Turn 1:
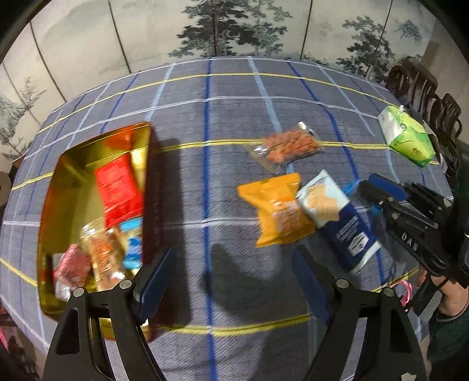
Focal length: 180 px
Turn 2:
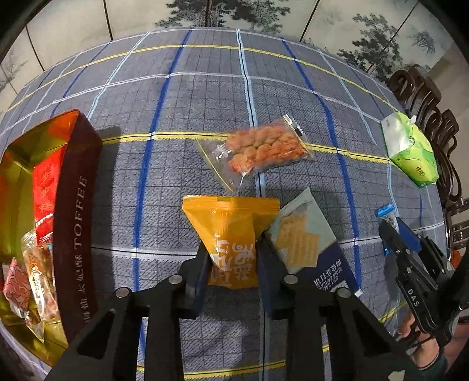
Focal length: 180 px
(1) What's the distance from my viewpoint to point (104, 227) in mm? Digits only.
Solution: 124
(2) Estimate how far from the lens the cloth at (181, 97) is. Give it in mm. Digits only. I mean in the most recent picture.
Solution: 178
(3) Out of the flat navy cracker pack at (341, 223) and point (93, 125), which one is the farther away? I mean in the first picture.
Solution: point (93, 125)
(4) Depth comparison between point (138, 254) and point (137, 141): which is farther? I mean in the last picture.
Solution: point (137, 141)
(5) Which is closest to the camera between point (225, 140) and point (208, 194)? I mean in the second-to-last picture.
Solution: point (208, 194)
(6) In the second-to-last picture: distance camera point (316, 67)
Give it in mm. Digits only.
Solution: 371
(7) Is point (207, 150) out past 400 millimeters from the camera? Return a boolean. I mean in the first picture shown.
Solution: False
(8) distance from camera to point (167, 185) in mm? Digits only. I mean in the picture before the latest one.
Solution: 205
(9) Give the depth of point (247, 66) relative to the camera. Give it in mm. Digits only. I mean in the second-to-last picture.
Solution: 347
